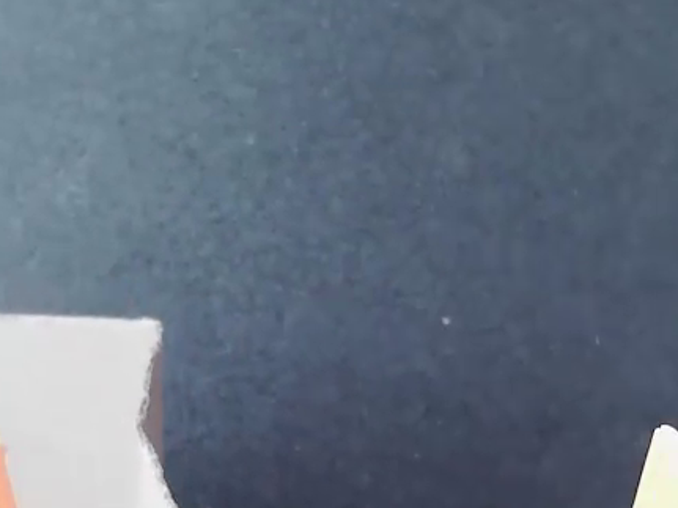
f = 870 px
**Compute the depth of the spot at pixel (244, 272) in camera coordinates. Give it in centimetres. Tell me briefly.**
The spot at pixel (244, 272) lies at roughly 37 cm from the camera.

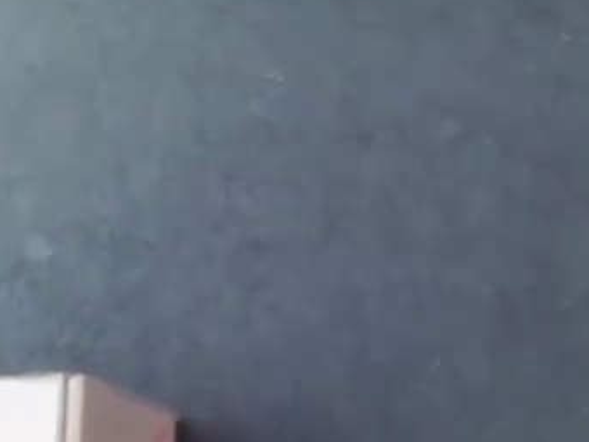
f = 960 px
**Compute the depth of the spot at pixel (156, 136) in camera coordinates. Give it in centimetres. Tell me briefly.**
The spot at pixel (156, 136) lies at roughly 47 cm from the camera.

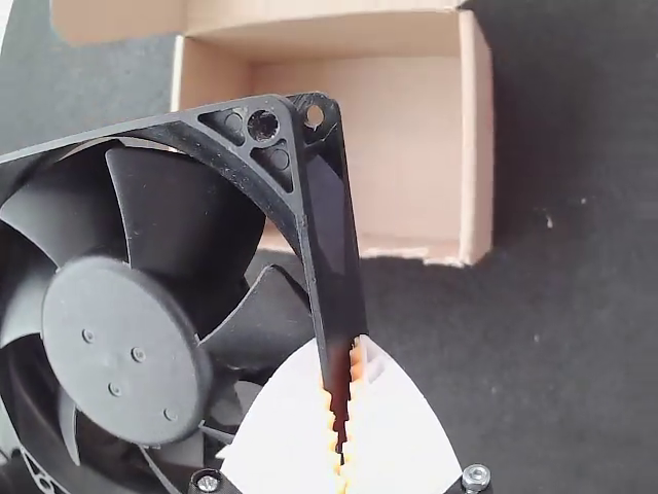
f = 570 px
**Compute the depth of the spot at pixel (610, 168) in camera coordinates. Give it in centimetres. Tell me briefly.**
The spot at pixel (610, 168) lies at roughly 31 cm from the camera.

